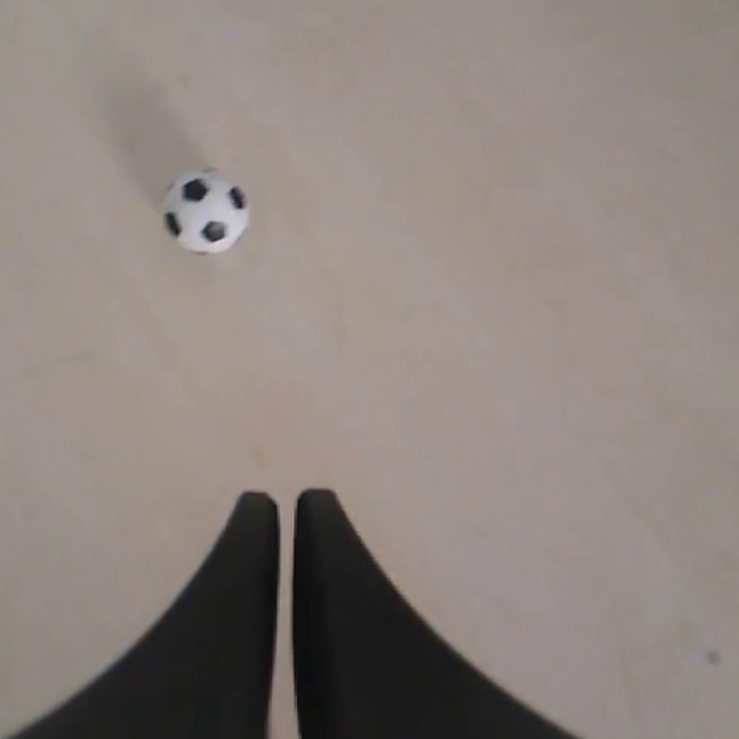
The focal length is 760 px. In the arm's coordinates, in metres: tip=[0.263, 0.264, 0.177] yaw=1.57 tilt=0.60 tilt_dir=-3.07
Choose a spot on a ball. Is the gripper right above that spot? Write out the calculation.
Ball: pixel (206, 209)
Spot straight below the gripper: (300, 536)
Error right in the image: about -0.038 m
Error up in the image: about 0.124 m
Image right, in the arm's axes = (cos(yaw), sin(yaw)) = (cos(1.57), sin(1.57)) = (0.001, 1.000)
Image up, in the arm's axes = (-sin(yaw), cos(yaw)) = (-1.000, 0.001)
Move = error right * image right + error up * image up = -0.038 * (0.001, 1.000) + 0.124 * (-1.000, 0.001) = (-0.124, -0.038) m
New position = tip + move = (0.263, 0.264) + (-0.124, -0.038) = (0.139, 0.226) m
Length of the move = sqrt((-0.124)^2 + (-0.038)^2) = 0.130 m
Lined up (within 0.02 m)? 0.130 >= 0.02, so no
